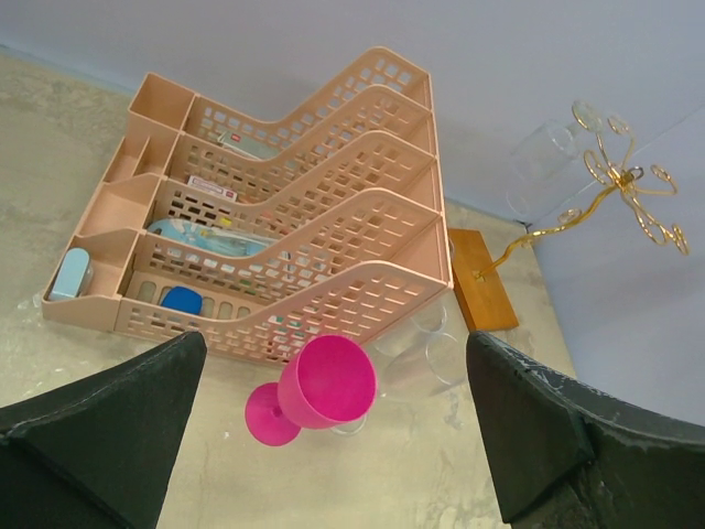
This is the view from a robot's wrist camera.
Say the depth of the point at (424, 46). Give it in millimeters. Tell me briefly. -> From the viewpoint of this photo, the point at (424, 46) is 648 millimeters away.
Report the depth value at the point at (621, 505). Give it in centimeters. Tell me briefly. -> Seen from the camera, the point at (621, 505) lies at a depth of 6.4 centimeters.
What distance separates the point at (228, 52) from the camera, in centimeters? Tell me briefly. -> Relative to the camera, the point at (228, 52) sits at a depth of 62.5 centimeters.
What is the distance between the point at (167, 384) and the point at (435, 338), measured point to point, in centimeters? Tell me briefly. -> Going straight from the point at (167, 384) to the point at (435, 338) covers 34.4 centimeters.
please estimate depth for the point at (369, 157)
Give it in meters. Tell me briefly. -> The point at (369, 157) has a depth from the camera of 0.461 meters.
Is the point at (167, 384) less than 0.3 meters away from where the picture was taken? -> Yes
